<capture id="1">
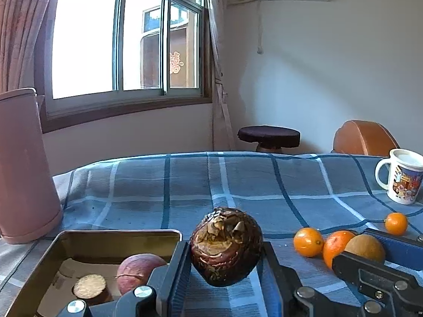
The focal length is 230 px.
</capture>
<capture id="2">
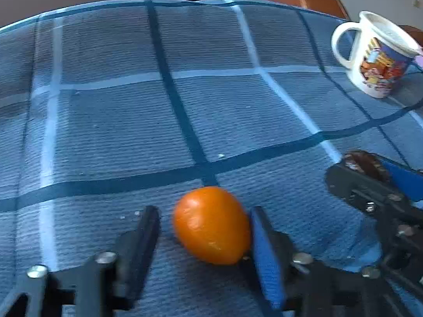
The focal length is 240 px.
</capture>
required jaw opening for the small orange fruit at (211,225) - 3.4 centimetres
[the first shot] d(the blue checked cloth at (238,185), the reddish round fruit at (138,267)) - 26.6 centimetres
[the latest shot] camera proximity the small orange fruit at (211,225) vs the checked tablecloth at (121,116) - the small orange fruit
